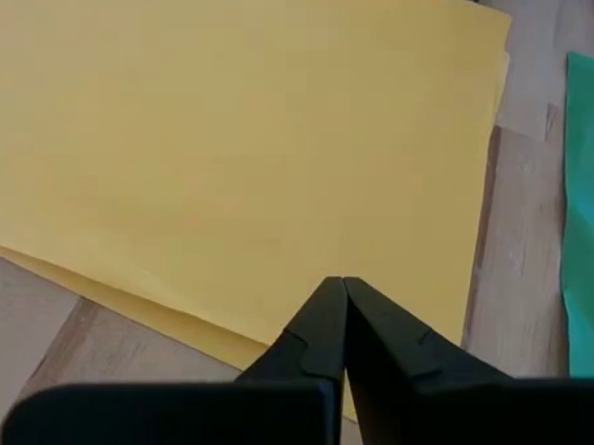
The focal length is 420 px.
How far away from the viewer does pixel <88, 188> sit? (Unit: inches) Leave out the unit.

7.4

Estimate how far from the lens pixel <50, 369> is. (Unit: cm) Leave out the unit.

15.3

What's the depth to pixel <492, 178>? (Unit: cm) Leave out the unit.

21.7

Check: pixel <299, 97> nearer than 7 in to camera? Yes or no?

no

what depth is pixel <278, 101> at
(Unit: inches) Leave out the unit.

8.8

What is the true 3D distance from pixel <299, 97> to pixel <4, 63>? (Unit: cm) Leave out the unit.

14.8

